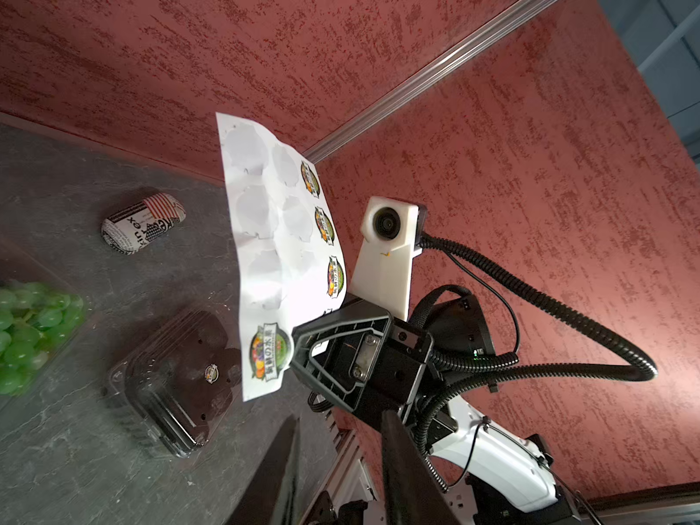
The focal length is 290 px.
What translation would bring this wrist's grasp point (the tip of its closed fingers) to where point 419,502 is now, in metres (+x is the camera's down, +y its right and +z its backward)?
(-0.003, 0.017, 0.033)

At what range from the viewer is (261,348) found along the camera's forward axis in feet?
0.402

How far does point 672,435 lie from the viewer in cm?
63.0

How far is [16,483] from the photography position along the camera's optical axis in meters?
0.277

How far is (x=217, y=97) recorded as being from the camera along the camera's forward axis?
1.744 ft

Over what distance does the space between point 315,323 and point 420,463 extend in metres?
0.088

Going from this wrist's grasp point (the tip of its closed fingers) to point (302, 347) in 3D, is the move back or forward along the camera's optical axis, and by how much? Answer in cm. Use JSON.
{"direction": "forward", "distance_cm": 4.9}

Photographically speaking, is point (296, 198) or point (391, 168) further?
point (391, 168)

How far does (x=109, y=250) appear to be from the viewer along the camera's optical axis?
44.1cm

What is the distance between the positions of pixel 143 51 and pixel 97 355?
1.294 ft

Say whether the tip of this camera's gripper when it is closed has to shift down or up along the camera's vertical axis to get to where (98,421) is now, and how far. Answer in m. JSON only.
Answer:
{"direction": "down", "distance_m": 0.131}

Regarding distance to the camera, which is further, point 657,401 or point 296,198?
point 657,401

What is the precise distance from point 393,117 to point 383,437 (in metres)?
0.825

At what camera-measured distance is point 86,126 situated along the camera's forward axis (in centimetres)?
47.2

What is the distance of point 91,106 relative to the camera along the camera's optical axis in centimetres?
44.7

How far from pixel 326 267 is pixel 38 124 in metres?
0.553

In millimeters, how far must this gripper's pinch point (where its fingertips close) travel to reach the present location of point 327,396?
85

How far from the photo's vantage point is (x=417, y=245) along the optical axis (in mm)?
223

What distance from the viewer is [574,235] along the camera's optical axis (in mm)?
674

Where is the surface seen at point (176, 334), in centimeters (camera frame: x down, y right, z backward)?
(9.5, -24.5, -40.9)

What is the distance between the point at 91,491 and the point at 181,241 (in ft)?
1.241

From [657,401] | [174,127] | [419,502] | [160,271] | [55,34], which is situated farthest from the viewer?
[657,401]

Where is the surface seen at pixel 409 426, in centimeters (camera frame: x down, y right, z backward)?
(13.2, 5.1, -25.6)

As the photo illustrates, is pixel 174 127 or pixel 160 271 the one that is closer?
pixel 160 271

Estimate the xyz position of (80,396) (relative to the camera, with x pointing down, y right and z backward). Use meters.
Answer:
(0.150, -0.324, -0.345)

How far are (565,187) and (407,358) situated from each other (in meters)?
0.688

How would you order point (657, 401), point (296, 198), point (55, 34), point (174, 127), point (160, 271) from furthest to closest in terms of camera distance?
point (657, 401), point (174, 127), point (160, 271), point (55, 34), point (296, 198)
